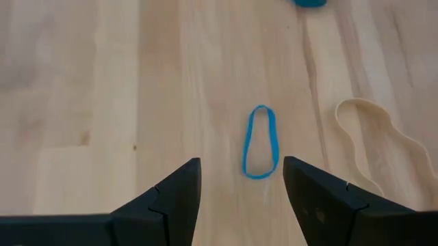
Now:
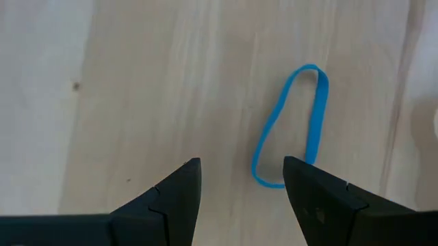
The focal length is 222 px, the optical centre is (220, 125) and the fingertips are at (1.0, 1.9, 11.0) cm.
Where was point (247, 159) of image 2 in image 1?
[239, 167]
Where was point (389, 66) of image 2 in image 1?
[305, 96]
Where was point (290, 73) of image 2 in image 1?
[251, 112]
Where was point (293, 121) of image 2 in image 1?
[260, 139]
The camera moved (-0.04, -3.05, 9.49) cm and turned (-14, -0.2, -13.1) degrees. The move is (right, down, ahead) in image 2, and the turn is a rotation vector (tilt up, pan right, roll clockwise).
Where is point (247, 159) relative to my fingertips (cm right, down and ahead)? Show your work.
In image 1: (239, 167)
Lens distortion: small
Without the rotation = (239, 167) rotated by (14, 0.2, 13.1) degrees = (236, 116)
Shift in y = 116 - 159 = -43 px
Pixels from centre = 116 - 125 = -9 px
Depth = (focal length * move down - pixels from centre * move ahead) / shift = (222 * (-3.05) - (-9) * 9.49) / (-43) = (-677.1 - (-85.41)) / (-43) = -591.69 / (-43) = 13.8 cm
Right of the camera = (x - centre x) * depth / focal length = (247 - 220) * 13.8 / 222 = 1.7 cm
Down from the camera = (y - centre y) * depth / focal length = (159 - 125) * 13.8 / 222 = 2.1 cm
From the fingertips = (right, down, depth) - fingertips = (1.7, 2.1, 13.8) - (1.0, 1.9, 11.0) = (0.7, 0.2, 2.8) cm
Between the fingers? no
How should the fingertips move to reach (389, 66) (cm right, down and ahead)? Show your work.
In image 1: (305, 96)
Lens distortion: small
Without the rotation = (305, 96) rotated by (14, 0.2, 13.1) degrees = (321, 60)
Shift in x = 321 - 389 = -68 px
Pixels from centre = 321 - 220 = 101 px
Depth = (focal length * move right - pixels from centre * move ahead) / shift = (222 * (-0.04) - 101 * 9.49) / (-68) = (-8.88 - 958.49) / (-68) = -967.37 / (-68) = 14.2 cm
Right of the camera = (x - centre x) * depth / focal length = (389 - 220) * 14.2 / 222 = 10.8 cm
Down from the camera = (y - centre y) * depth / focal length = (66 - 125) * 14.2 / 222 = -3.8 cm
From the fingertips = (right, down, depth) - fingertips = (10.8, -3.8, 14.2) - (1.0, 1.9, 11.0) = (9.8, -5.7, 3.2) cm
Between the fingers? no
